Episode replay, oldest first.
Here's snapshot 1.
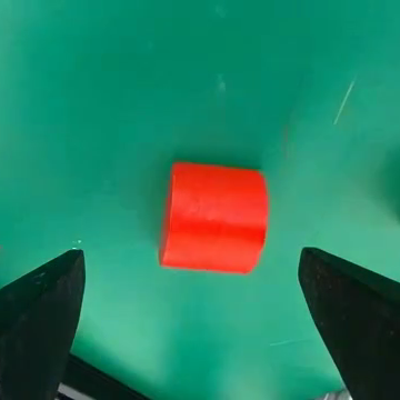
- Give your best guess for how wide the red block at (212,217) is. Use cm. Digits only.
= 2.9
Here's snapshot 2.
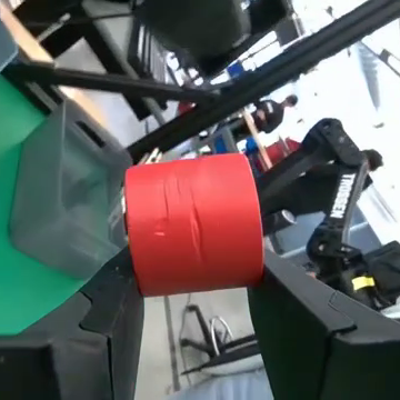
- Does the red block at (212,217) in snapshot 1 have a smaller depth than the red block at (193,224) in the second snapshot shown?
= No
